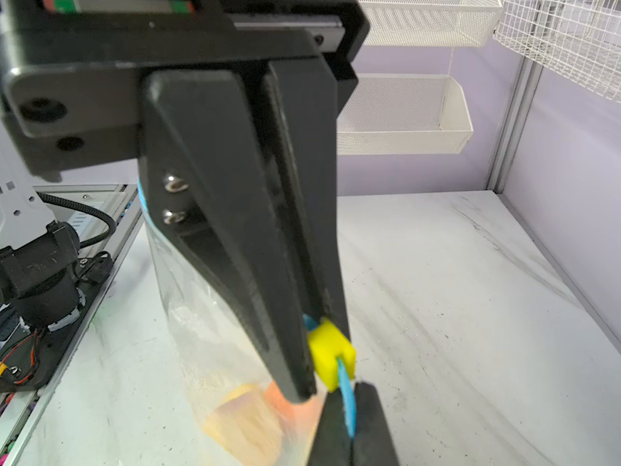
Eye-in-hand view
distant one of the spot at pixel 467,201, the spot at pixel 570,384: The spot at pixel 467,201.
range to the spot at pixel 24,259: 44 cm.
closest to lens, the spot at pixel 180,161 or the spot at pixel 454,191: The spot at pixel 180,161.
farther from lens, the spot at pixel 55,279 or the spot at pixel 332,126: The spot at pixel 55,279.
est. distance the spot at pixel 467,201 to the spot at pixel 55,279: 69 cm.
